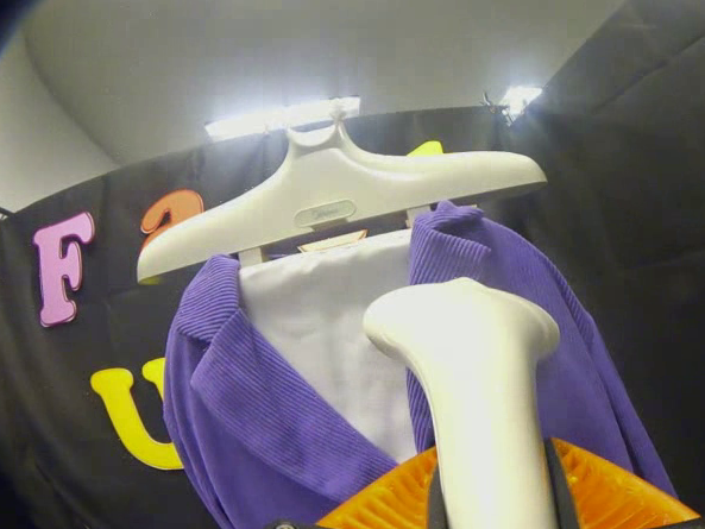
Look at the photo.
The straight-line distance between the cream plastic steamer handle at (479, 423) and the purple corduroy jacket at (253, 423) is 173 millimetres.
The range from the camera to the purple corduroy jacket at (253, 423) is 233 millimetres.
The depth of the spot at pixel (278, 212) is 325 millimetres.
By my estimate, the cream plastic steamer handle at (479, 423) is 112 millimetres from the camera.
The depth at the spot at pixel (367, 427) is 253 millimetres.
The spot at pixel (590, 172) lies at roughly 743 millimetres from the camera.
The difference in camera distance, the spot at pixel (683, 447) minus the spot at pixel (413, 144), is -597 millimetres.
